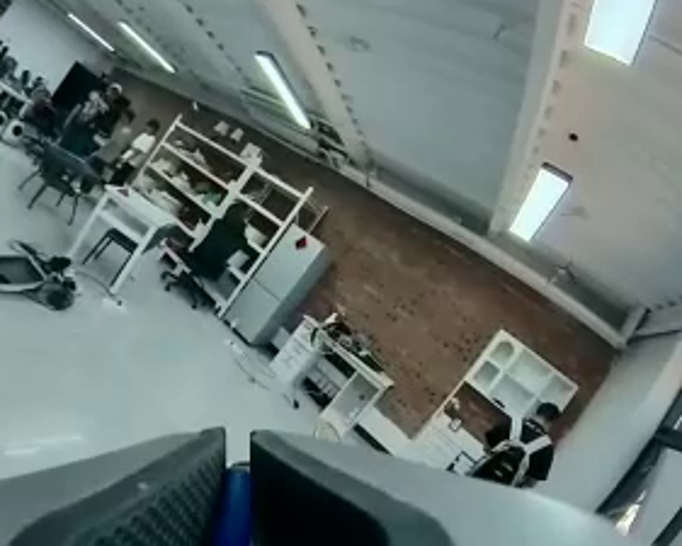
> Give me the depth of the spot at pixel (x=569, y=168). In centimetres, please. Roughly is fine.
254 centimetres
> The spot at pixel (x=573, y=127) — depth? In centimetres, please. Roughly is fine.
215 centimetres
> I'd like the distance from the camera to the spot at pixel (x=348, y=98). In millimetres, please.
3682 millimetres
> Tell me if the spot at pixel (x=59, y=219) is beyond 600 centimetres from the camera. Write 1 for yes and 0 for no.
0
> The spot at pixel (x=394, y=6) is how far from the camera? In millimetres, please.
2073 millimetres
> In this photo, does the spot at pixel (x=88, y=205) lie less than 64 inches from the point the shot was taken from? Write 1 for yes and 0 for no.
0
